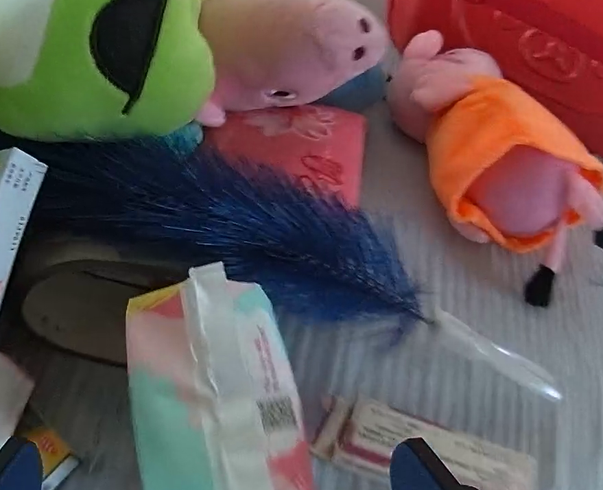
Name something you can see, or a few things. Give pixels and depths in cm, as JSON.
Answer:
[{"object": "flat box", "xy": [477, 455], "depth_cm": 16.2}, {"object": "blue feather", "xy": [246, 233], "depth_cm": 15.2}, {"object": "pastel tissue packet", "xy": [219, 405], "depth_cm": 9.6}]

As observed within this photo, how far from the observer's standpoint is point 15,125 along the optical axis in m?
0.125

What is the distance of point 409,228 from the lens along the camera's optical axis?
0.861ft

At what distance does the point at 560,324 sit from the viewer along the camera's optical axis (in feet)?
0.774

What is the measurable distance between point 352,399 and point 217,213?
9.7 centimetres

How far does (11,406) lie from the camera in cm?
12.9

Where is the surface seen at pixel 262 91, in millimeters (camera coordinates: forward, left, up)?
(198, 16, 76)

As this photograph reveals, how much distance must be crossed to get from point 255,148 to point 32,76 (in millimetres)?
108

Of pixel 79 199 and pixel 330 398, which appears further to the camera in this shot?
pixel 330 398

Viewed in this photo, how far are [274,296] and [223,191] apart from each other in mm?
43

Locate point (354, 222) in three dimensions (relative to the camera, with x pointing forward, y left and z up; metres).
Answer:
(0.165, -0.021, 0.009)

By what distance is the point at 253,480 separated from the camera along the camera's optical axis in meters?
0.087

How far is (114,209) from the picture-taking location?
0.477ft

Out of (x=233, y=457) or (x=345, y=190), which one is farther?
(x=345, y=190)

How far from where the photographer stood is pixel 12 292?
0.137 m

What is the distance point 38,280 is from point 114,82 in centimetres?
7.8

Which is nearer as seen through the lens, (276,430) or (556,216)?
(276,430)

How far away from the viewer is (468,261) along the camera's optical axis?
0.253 metres
